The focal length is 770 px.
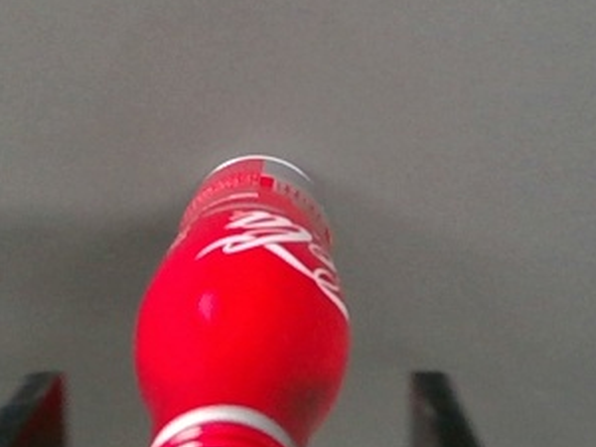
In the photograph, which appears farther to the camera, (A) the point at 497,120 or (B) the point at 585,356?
(B) the point at 585,356

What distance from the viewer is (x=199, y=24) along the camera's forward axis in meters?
0.272

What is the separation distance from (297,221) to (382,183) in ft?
0.403

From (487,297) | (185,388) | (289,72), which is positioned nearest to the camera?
(185,388)

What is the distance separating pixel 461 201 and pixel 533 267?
0.039 meters

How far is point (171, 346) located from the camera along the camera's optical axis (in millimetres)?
144

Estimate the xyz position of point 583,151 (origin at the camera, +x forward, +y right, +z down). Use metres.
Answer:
(0.291, 0.108, -0.027)

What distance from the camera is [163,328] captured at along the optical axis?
145 millimetres

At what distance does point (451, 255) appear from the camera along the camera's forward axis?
29.9 cm

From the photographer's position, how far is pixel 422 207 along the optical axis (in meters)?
0.293

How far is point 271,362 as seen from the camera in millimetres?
147

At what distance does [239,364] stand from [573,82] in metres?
0.196

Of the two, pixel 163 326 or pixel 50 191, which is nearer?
pixel 163 326

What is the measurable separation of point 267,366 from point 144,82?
160mm

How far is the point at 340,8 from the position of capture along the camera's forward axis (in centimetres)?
27.3

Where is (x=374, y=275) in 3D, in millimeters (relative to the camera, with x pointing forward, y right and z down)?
(299, 29, 19)

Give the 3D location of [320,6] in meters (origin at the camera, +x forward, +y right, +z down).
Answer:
(0.272, 0.008, -0.079)

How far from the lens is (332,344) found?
15.3 centimetres

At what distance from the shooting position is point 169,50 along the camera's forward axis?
0.898ft

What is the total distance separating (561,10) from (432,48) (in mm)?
49

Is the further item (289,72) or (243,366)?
(289,72)

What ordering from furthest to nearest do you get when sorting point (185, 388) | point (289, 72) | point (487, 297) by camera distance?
point (487, 297), point (289, 72), point (185, 388)

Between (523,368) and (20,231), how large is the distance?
7.96 inches
